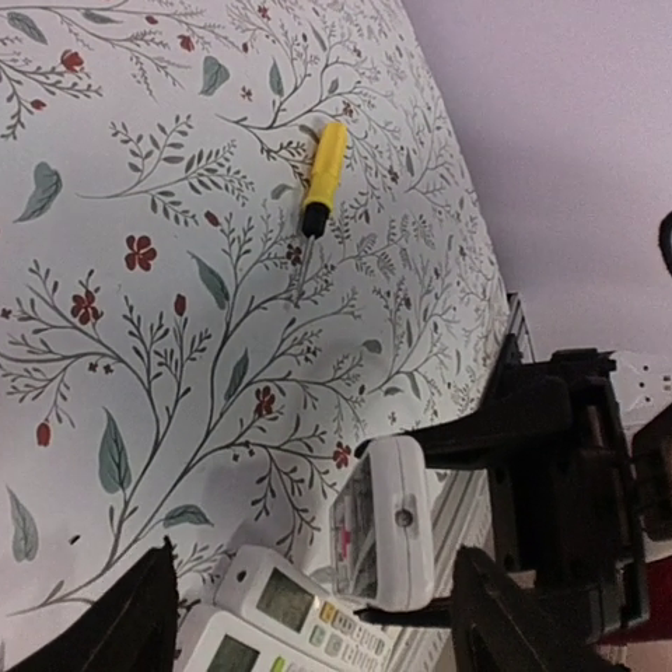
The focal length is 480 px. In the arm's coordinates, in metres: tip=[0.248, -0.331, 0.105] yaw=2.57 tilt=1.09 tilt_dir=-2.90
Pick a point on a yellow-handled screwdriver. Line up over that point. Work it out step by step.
Yellow-handled screwdriver: pixel (325, 163)
Spot straight below the gripper: (90, 514)
Error right in the image ≈ 0.125 m
Error up in the image ≈ 0.203 m
Image right, in the arm's axes = (cos(yaw), sin(yaw)) = (cos(2.57), sin(2.57)) = (-0.841, 0.541)
Image up, in the arm's axes = (-sin(yaw), cos(yaw)) = (-0.541, -0.841)
Move = error right × image right + error up × image up = 0.125 × (-0.841, 0.541) + 0.203 × (-0.541, -0.841) = (-0.215, -0.103) m
Target = tip + move = (0.248, -0.331) + (-0.215, -0.103) = (0.033, -0.434) m
Distance to move = √((-0.215)² + (-0.103)²) = 0.238 m
Lined up to begin with (within 0.02 m)? 0.238 ≥ 0.02, so no
